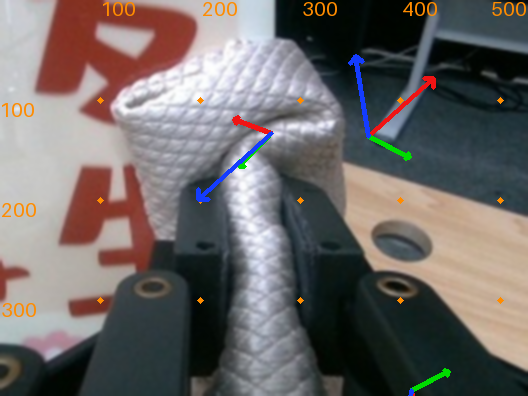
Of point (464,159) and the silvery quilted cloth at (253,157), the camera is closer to the silvery quilted cloth at (253,157).
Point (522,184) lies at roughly 57.0 in from the camera.
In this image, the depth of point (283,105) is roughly 3.8 in.
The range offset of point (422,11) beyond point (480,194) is 15.8 in.
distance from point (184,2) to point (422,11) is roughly 75.3 in
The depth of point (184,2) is 4.4 in.
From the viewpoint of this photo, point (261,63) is 3.8 in away.
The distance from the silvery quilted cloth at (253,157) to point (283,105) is 0.5 in.
